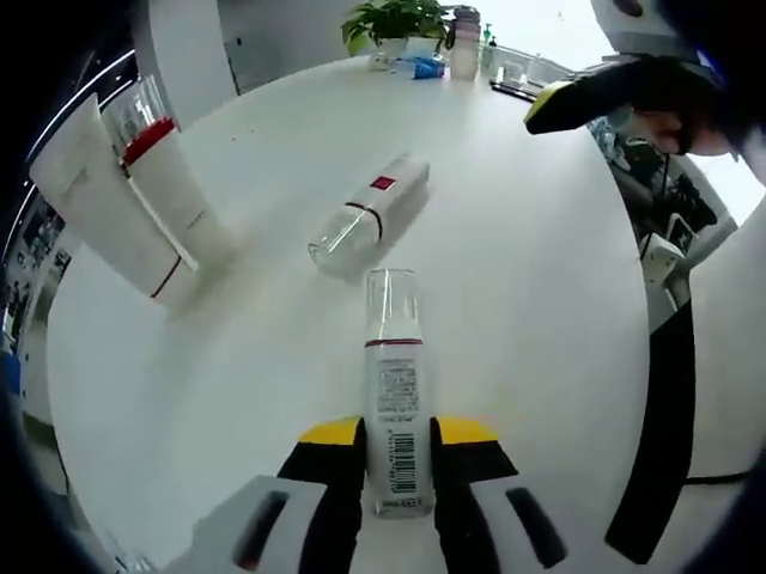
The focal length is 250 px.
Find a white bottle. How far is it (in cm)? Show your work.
Pixel: (394, 383)
Endpoints: (365, 394), (427, 394)
Apparent size = 427 - 365 = 62 px
Real size ≈ 2.7 cm
Distance from the camera = focal length · real size / apparent size = 250 · 2.7 / 62 = 10.9 cm
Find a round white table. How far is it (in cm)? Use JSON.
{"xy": [539, 312], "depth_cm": 14.6}
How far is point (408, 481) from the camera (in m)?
0.09
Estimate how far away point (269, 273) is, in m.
0.16
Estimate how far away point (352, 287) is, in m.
0.16
